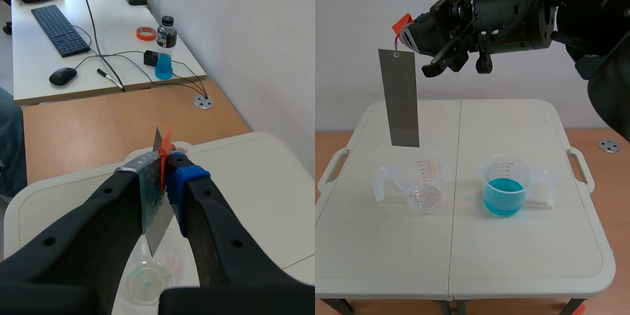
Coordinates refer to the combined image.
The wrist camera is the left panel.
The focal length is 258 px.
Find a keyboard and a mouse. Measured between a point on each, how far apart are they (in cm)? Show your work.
Keyboard: at (64, 31), depth ≈ 105.9 cm
Mouse: at (62, 77), depth ≈ 87.9 cm
Difference across the image ≈ 26.4 cm
Depth difference = 105.9 - 87.9 = 18.0 cm
Distance = √(difference across the image² + depth difference²) = √(26.4² + 18.0²) = 32.0 cm
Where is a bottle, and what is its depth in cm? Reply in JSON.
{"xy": [165, 49], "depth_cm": 90.2}
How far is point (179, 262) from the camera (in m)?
0.38
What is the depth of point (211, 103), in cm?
94.5
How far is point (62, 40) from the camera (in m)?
1.02
